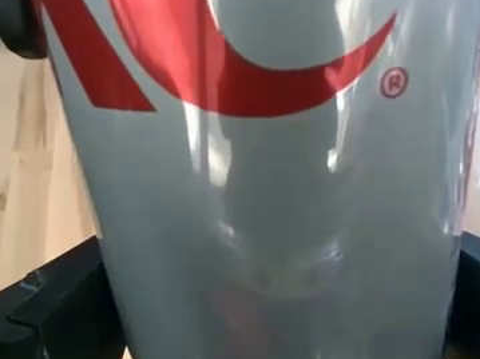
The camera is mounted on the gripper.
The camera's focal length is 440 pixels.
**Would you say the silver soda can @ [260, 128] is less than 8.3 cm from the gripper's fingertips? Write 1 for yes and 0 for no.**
1

